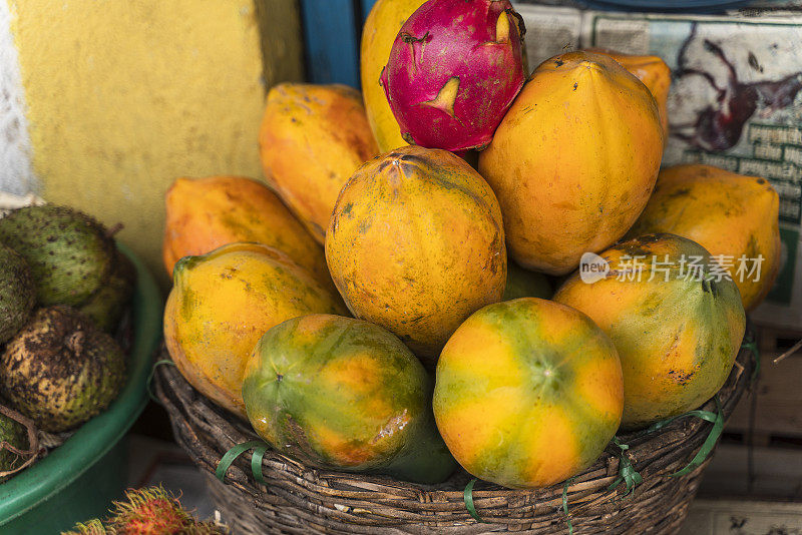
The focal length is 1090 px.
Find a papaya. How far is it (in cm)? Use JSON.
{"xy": [573, 159], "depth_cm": 85.7}
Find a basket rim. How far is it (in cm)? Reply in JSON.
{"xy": [447, 493], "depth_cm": 84.3}
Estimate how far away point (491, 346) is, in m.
0.790
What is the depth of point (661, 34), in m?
1.127
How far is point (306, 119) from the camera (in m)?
1.029
